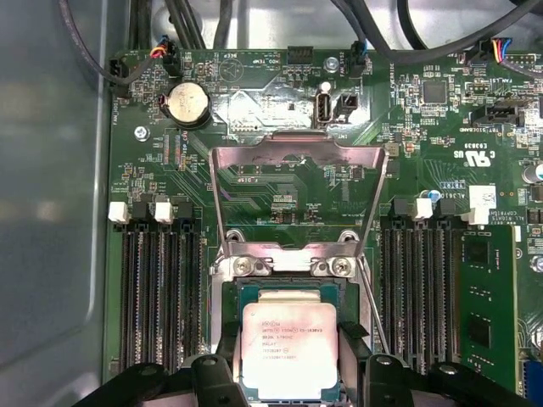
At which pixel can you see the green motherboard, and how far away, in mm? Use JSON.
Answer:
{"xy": [255, 85], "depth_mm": 169}

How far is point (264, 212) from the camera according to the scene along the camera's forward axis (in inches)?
6.48

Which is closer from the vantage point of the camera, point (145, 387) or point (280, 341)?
point (145, 387)

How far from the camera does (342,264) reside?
15.8cm

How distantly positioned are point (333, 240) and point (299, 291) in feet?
0.096

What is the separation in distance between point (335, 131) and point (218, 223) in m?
0.073

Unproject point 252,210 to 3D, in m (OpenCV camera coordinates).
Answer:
(-0.008, 0.002, 0.165)

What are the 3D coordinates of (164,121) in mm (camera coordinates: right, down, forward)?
(-53, -43, 168)

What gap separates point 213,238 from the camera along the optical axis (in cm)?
16.4

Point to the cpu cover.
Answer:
(293, 147)

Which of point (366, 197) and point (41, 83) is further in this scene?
point (366, 197)

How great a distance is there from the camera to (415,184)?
165 millimetres

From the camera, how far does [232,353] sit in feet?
0.396

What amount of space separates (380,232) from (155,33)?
16.3cm

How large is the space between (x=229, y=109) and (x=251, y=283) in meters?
0.086

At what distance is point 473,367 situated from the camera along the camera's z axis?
0.145 metres

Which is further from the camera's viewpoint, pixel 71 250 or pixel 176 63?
pixel 176 63

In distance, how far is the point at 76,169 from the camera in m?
0.145

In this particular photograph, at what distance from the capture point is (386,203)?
164mm
